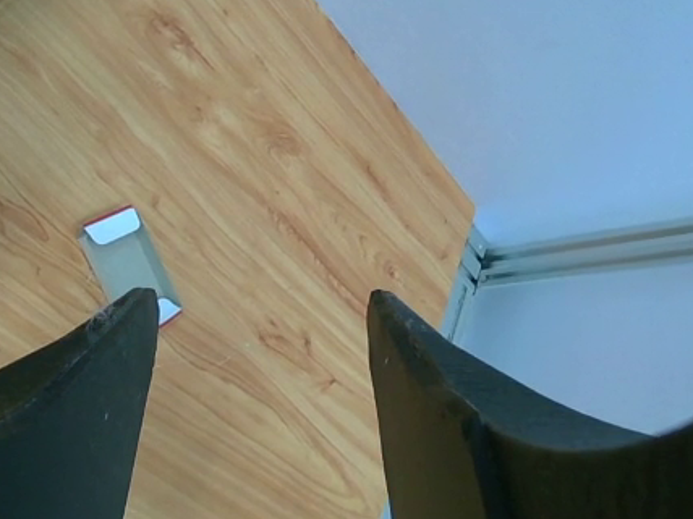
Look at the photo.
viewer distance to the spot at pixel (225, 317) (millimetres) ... 432
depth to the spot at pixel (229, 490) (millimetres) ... 416
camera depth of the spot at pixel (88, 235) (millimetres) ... 353
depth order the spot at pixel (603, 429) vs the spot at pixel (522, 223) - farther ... spot at pixel (522, 223)
